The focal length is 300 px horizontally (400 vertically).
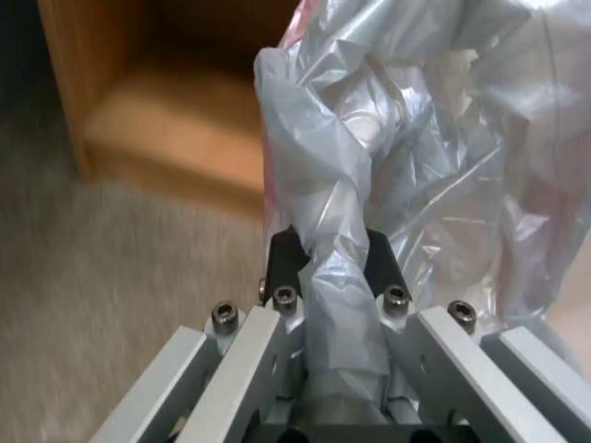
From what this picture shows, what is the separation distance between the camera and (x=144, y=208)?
42.2 centimetres

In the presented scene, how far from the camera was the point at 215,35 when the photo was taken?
0.58m

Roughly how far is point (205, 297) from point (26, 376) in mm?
181

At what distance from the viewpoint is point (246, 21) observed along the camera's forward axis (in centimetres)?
56.7

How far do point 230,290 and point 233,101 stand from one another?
9.37 inches

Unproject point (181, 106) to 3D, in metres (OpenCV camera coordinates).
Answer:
(-0.173, -0.130, 0.454)

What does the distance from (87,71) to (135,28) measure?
13.2 centimetres

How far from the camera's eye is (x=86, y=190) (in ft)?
1.35

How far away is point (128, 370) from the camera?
322mm

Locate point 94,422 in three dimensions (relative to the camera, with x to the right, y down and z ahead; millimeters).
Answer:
(-198, 148, 292)

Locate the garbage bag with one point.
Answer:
(345,203)

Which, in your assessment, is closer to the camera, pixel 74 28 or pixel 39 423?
pixel 39 423

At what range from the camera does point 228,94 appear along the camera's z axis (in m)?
0.50

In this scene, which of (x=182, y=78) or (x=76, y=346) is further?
(x=182, y=78)

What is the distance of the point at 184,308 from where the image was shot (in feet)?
1.22

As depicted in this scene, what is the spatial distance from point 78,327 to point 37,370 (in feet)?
0.14

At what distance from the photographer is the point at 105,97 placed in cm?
41.7

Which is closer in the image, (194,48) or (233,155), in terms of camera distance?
(233,155)
